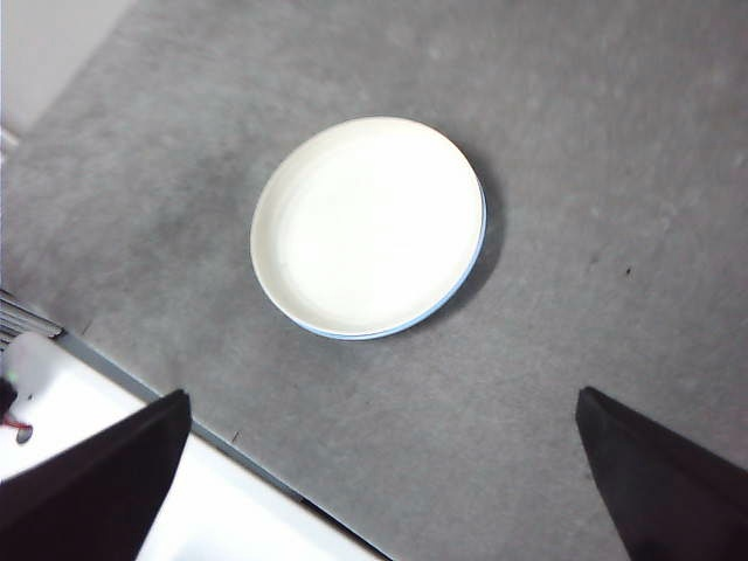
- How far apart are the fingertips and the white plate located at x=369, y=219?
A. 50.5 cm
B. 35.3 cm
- B.
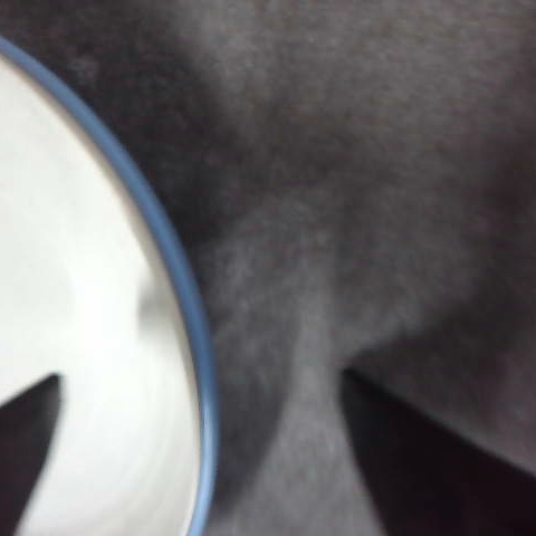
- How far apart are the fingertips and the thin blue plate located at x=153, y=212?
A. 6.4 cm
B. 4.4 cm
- B.
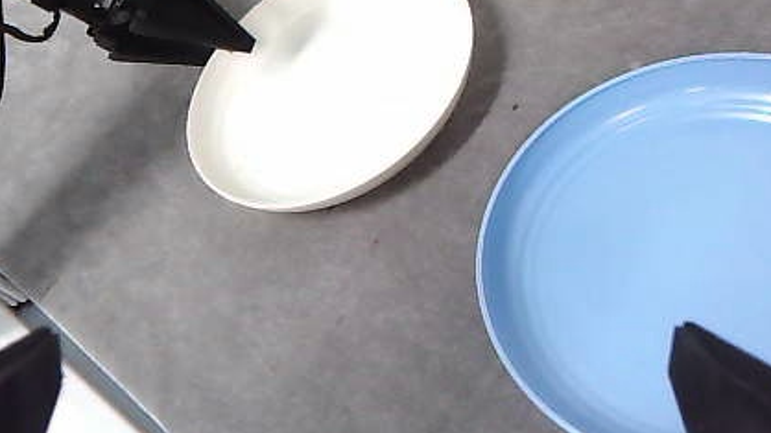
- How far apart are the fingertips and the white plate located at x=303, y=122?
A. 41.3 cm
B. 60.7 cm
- A.
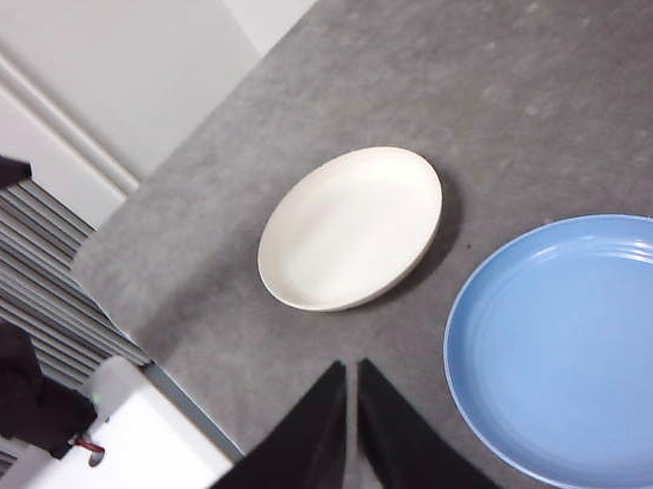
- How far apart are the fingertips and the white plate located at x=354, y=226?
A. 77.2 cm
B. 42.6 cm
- B.
